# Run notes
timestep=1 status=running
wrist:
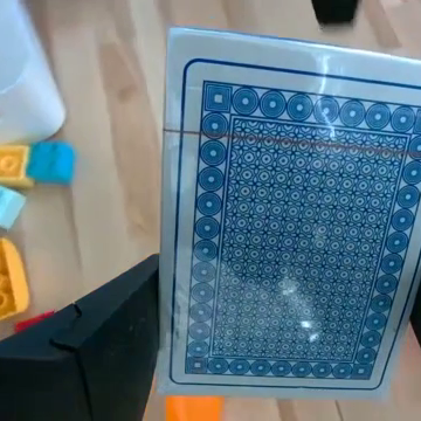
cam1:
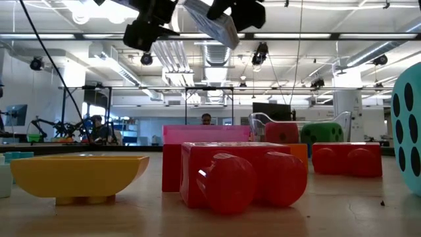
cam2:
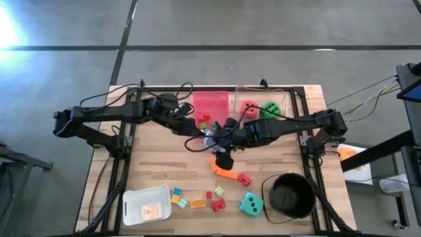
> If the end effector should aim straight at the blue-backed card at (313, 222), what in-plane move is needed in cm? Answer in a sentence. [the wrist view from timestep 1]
For a straight-on approach to the blue-backed card at (313, 222), shift the end effector 0.2 centimeters right and 2.2 centimeters up.
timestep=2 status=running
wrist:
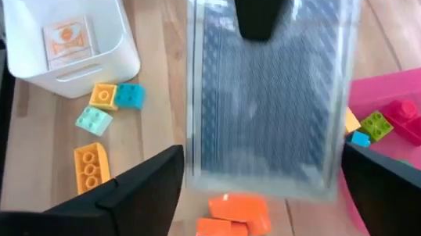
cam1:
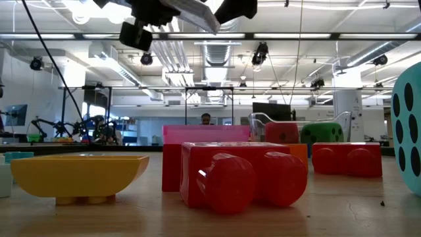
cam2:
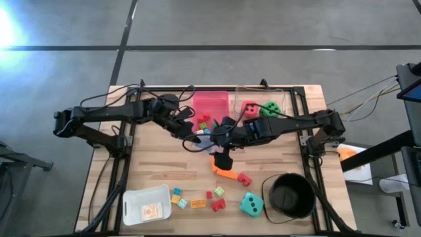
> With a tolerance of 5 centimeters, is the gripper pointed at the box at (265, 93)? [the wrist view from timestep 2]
yes
